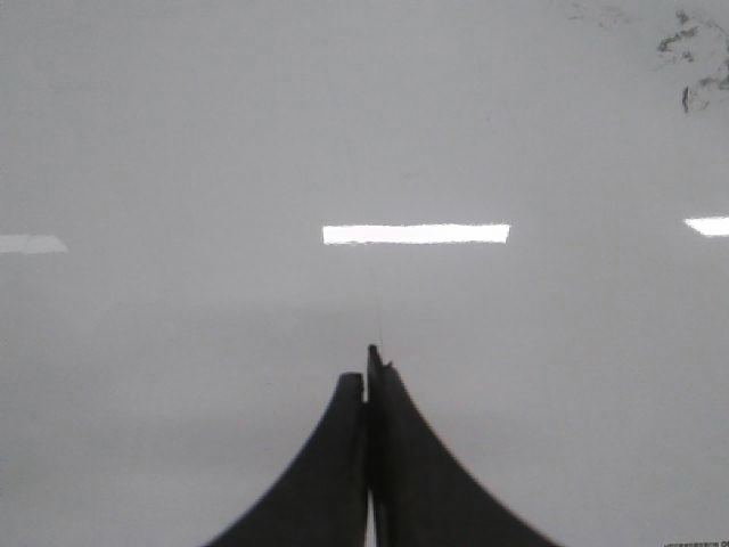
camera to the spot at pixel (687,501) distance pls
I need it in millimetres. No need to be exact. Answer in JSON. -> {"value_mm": 286}
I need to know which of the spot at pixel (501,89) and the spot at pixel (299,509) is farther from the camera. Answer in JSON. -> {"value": "spot at pixel (501,89)"}
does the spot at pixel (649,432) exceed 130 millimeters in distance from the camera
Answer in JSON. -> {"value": true}
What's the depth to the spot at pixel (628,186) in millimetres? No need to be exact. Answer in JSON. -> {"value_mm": 308}
